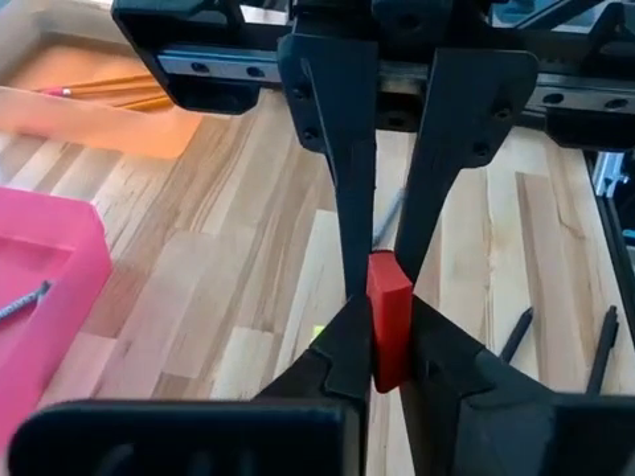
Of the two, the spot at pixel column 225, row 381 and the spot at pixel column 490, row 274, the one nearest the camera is the spot at pixel column 225, row 381.
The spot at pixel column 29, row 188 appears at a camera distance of 18.1 inches.
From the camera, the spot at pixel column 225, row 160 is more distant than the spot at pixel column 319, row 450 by 18.1 inches.
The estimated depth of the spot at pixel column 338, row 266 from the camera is 16.4 inches.
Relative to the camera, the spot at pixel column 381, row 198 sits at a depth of 18.5 inches.
